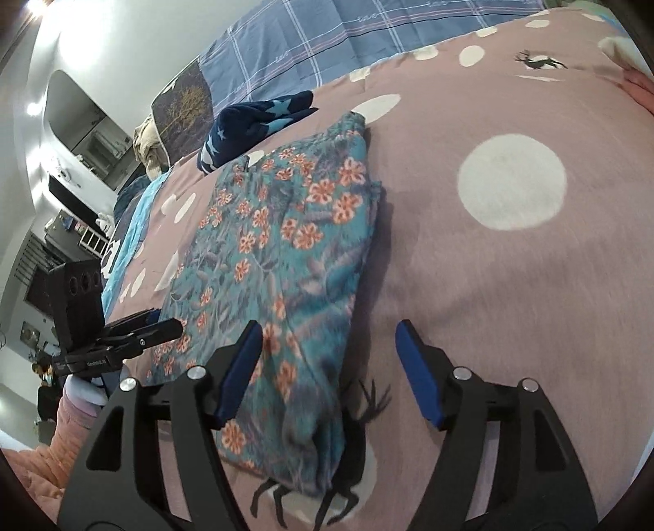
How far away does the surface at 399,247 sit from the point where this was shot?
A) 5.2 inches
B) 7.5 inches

A) 5.2 inches

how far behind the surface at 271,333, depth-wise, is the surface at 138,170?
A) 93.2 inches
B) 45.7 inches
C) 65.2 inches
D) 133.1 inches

A) 93.2 inches

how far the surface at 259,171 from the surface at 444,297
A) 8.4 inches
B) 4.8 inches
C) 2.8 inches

A) 8.4 inches

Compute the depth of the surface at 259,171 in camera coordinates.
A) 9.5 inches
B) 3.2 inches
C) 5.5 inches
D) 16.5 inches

A) 9.5 inches

